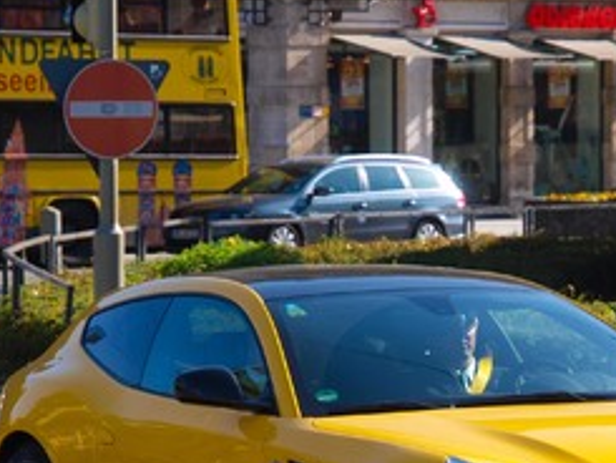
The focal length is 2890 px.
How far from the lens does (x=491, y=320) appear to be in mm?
10062

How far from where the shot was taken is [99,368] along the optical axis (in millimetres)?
10835

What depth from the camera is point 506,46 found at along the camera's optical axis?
197ft

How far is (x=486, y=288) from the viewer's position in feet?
33.9

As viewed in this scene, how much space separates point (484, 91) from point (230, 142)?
64.6 feet

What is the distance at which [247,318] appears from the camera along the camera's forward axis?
10089 mm

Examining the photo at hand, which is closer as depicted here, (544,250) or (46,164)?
(544,250)

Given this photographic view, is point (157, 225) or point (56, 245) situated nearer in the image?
point (56, 245)

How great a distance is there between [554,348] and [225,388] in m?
1.23

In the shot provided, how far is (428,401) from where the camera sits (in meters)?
9.62

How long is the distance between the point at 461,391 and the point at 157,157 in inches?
1244

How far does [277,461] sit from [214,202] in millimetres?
30526

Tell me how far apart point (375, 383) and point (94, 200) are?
30692 mm

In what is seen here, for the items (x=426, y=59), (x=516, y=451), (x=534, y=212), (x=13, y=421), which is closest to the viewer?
(x=516, y=451)

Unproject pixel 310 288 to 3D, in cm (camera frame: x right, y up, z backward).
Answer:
(1, -20, -1022)

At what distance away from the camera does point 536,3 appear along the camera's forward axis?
2412 inches

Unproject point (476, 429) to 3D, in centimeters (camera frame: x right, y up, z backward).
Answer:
(54, -63, -919)

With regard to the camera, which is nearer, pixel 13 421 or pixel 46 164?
pixel 13 421

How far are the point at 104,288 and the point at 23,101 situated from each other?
21009mm

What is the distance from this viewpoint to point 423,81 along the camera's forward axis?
5962cm

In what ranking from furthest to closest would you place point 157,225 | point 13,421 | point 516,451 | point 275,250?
point 157,225
point 275,250
point 13,421
point 516,451

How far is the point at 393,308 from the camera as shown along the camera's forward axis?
10.0 meters

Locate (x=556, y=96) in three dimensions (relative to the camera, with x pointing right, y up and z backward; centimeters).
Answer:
(537, 291, -6232)
